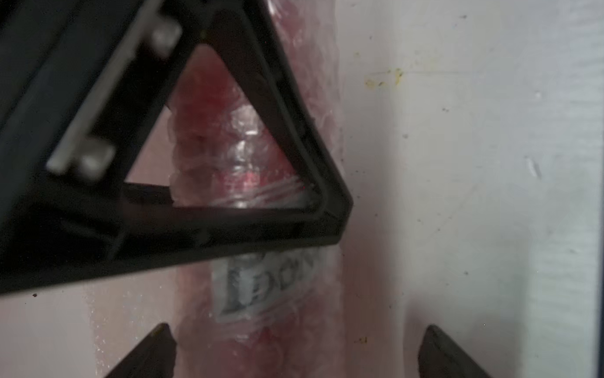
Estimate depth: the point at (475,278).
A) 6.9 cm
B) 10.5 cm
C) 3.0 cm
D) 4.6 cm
B)
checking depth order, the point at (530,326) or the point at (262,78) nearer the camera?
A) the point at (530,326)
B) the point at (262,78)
B)
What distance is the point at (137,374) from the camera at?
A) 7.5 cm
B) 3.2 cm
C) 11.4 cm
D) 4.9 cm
A)
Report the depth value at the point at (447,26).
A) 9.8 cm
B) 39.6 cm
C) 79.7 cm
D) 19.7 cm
A)
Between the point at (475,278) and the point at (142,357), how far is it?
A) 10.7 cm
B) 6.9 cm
A)
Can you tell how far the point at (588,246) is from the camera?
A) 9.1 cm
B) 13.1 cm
A)
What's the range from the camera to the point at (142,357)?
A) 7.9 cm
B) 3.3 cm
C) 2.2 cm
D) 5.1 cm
A)
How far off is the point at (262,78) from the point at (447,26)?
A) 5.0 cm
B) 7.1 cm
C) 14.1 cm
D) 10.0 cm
B)
